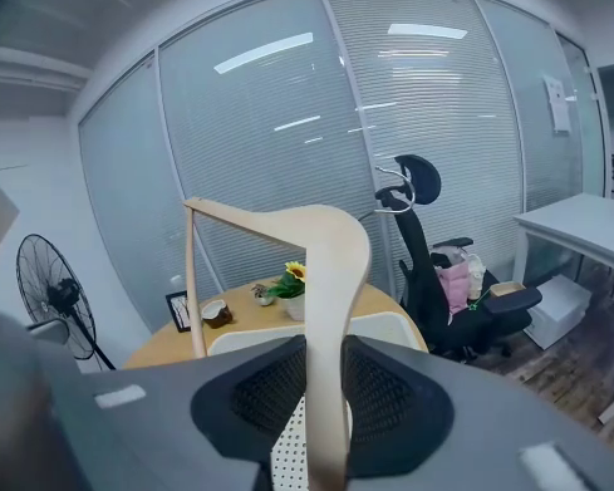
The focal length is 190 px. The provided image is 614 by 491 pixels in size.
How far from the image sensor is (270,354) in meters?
0.08

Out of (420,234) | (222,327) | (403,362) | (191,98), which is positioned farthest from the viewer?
(191,98)

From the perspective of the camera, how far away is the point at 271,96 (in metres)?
0.81

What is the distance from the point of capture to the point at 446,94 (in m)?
0.68

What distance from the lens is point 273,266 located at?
111.6 centimetres

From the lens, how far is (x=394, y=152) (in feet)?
2.72

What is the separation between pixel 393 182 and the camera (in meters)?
0.88

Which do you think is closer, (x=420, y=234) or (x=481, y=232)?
(x=420, y=234)

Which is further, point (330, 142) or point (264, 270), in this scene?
point (264, 270)

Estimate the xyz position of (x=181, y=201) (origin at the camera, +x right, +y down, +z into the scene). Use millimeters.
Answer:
(-757, -259, 1038)

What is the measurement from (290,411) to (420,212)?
1066 mm

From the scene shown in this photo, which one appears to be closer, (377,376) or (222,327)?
(377,376)

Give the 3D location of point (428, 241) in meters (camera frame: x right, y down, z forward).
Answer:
(0.695, -0.022, 0.954)

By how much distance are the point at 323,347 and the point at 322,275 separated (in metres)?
0.05

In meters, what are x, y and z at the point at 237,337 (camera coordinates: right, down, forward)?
(-0.139, 0.180, 0.349)

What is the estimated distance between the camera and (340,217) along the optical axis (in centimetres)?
13.5

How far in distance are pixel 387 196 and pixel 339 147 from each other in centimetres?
41.3

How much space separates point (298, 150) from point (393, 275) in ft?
2.89

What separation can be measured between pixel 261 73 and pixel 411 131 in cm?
82.0

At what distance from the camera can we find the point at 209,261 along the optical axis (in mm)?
1142

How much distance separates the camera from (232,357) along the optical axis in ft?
0.25

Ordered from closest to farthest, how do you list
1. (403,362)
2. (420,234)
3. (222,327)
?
(403,362), (420,234), (222,327)

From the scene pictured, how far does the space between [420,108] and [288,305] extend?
108.6cm
